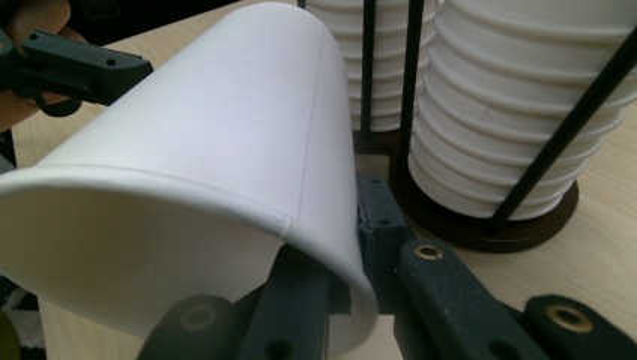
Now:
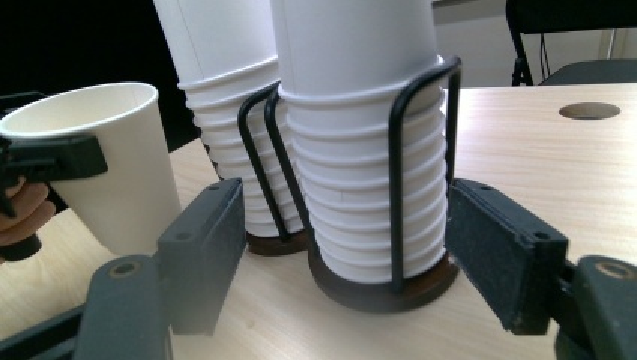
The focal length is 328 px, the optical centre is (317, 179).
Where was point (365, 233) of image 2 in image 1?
[491, 163]
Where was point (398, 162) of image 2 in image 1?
[610, 88]
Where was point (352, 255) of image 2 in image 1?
[457, 180]
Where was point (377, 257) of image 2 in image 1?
[489, 191]
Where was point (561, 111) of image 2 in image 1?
out of view
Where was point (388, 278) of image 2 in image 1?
[487, 215]
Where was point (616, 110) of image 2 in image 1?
out of view
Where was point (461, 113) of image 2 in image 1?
hidden
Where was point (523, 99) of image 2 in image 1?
out of view
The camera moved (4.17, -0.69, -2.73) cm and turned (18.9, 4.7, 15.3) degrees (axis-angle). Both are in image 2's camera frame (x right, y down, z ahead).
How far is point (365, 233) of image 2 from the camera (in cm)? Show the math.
In image 1: (491, 163)
Lens distortion: small
With the camera's turn undone = (491, 163) rotated by (-18.9, -4.7, -15.3) degrees = (465, 229)
Shift in x = 465 - 365 = 100 px
Pixels from centre = 465 - 317 = 148 px
Depth = (focal length * move right - pixels from centre * move ahead) / shift = (328 * 4.17 - 148 * (-2.73)) / 100 = (1367.76 - (-404.04)) / 100 = 1771.8 / 100 = 17.7 cm
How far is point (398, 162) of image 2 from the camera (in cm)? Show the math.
In image 1: (610, 88)
Lens distortion: small
With the camera's turn undone = (610, 88) rotated by (-18.9, -4.7, -15.3) degrees = (532, 138)
Shift in x = 532 - 398 = 134 px
Pixels from centre = 532 - 317 = 215 px
Depth = (focal length * move right - pixels from centre * move ahead) / shift = (328 * 4.17 - 215 * (-2.73)) / 134 = (1367.76 - (-586.95)) / 134 = 1954.71 / 134 = 14.6 cm
